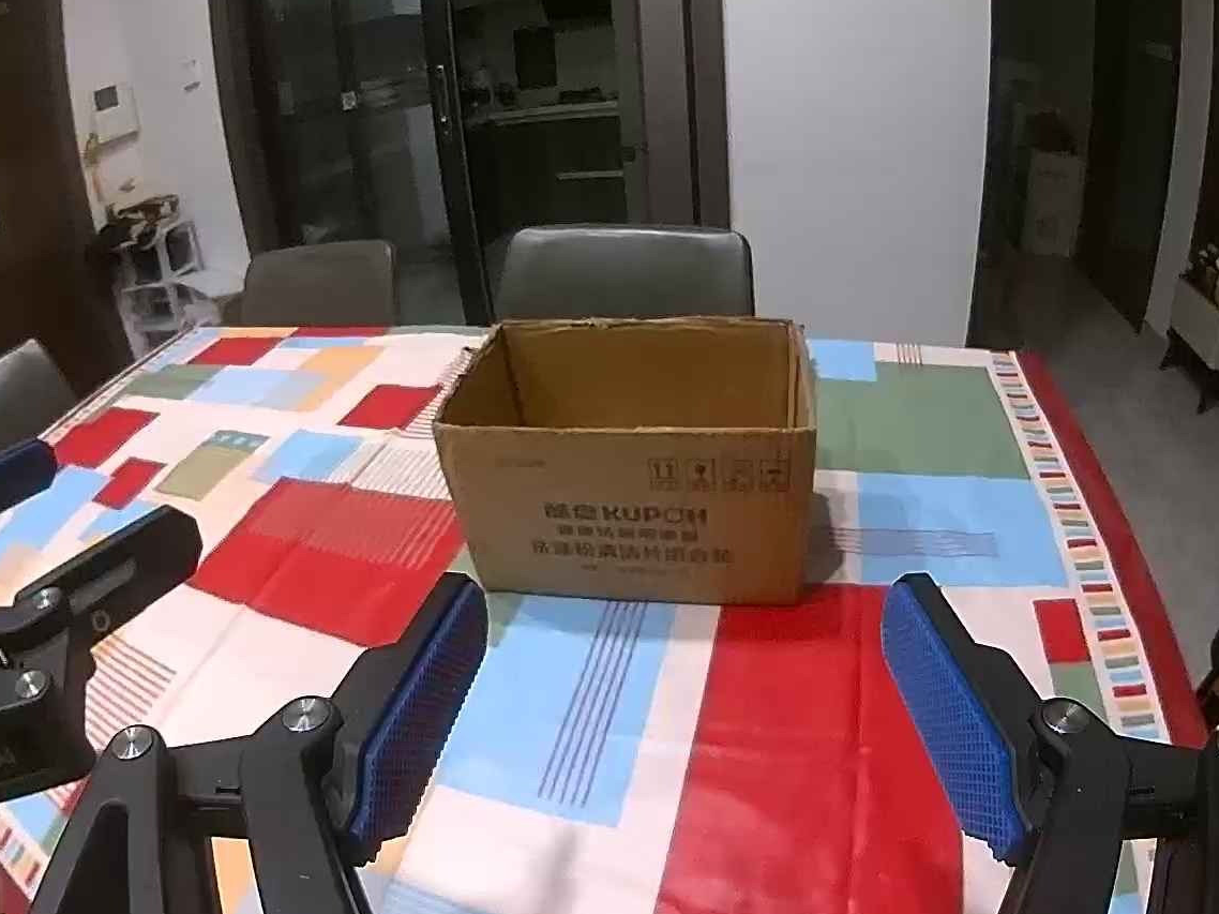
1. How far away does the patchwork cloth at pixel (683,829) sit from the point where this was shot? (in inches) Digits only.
11.8
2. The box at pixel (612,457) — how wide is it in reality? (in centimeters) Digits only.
22.7
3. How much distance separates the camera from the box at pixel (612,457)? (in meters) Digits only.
0.378
